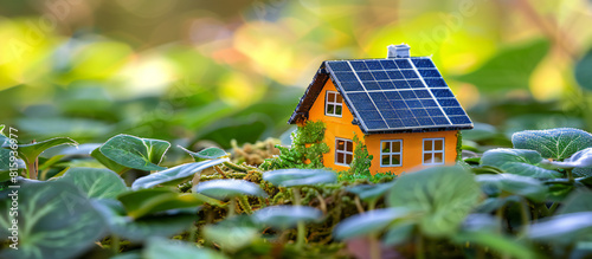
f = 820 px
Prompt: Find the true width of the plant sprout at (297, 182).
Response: It's about 3.2 cm across.

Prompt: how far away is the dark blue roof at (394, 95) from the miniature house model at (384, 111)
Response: My estimate is 1.5 cm.

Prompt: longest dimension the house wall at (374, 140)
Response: Estimated 7.4 cm.

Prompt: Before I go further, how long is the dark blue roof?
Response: I'd put the dark blue roof at 7.8 cm.

